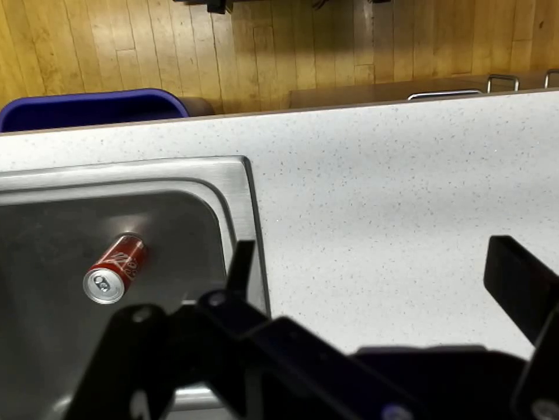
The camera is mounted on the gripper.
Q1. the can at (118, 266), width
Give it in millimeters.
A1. 52 millimeters.

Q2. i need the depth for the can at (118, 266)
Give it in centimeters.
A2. 57.2 centimeters.

